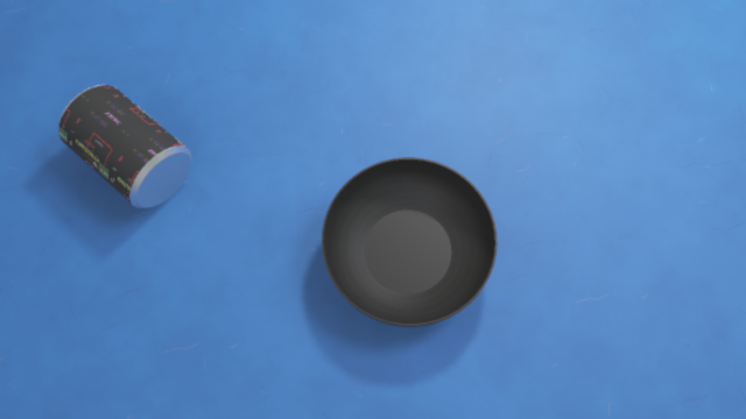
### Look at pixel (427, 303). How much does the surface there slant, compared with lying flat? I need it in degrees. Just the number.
31

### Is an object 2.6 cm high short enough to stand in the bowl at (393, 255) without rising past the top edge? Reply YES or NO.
YES

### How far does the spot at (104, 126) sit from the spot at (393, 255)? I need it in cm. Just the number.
29.5

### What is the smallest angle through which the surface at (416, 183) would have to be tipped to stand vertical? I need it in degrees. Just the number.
47

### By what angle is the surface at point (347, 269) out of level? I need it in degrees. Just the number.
37

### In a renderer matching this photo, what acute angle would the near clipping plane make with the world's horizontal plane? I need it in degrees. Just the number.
19

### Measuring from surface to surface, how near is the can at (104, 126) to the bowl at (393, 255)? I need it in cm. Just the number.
14.8

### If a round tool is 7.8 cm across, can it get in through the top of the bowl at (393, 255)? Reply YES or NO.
YES

